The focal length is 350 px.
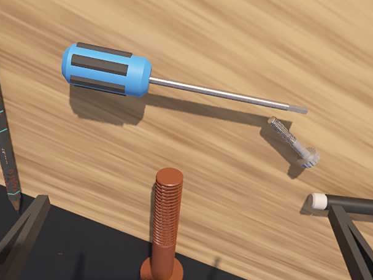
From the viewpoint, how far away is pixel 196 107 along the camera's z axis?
0.188 meters

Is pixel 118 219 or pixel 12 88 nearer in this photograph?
pixel 12 88

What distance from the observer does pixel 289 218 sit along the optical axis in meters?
0.234

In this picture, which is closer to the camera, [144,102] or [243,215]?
[144,102]

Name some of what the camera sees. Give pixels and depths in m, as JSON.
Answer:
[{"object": "pencil", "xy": [0, 130], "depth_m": 0.193}, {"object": "bolt", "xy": [305, 153], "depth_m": 0.192}, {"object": "pen", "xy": [346, 203], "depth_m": 0.212}, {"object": "screwdriver", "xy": [137, 77], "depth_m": 0.159}]

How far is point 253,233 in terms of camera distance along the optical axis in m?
0.243

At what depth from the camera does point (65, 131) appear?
0.200 m

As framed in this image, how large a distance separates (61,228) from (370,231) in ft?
0.703

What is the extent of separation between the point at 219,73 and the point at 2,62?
111 mm

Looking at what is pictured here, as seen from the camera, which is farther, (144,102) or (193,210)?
(193,210)

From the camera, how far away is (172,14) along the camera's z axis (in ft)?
0.527

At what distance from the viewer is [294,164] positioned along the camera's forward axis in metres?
0.207

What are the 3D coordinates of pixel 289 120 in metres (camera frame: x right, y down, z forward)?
(0.056, -0.010, 0.190)

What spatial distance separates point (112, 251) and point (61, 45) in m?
0.158

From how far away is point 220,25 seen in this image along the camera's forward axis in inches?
6.41

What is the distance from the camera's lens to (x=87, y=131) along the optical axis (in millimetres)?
200

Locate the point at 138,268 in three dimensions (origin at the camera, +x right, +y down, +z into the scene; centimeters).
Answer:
(-3.7, 10.0, 27.2)

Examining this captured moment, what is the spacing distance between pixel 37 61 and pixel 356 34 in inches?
6.07
